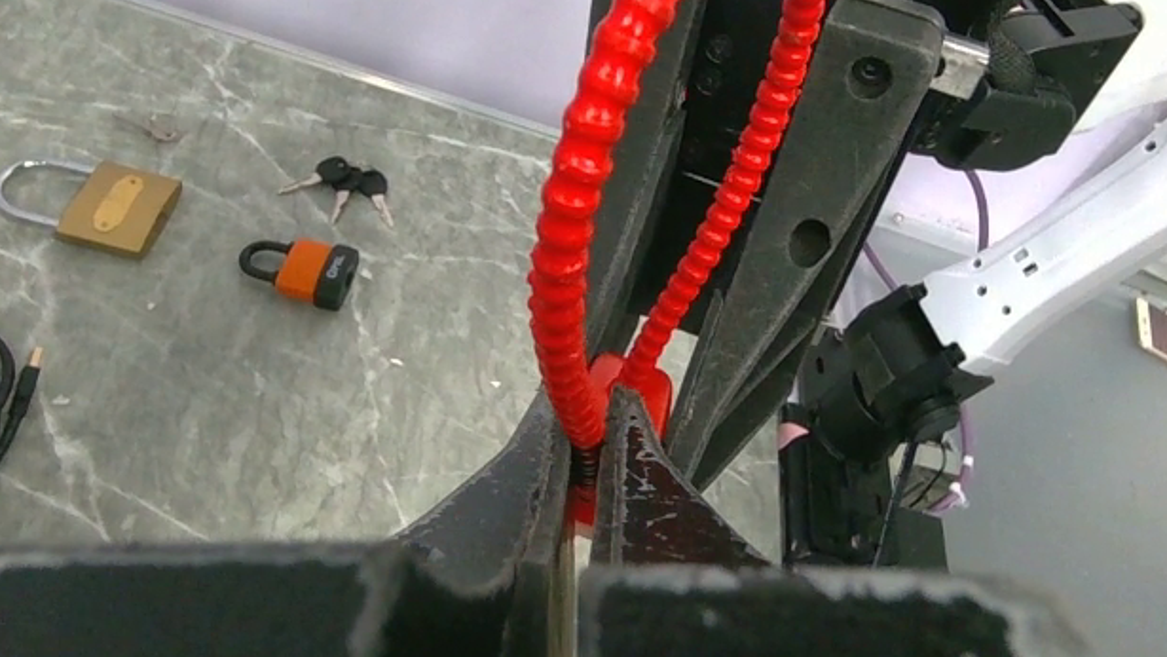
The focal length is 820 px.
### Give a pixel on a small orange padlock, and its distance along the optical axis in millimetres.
(306, 270), 540 mm

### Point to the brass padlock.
(118, 209)

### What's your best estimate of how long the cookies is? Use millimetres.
Cookies not visible

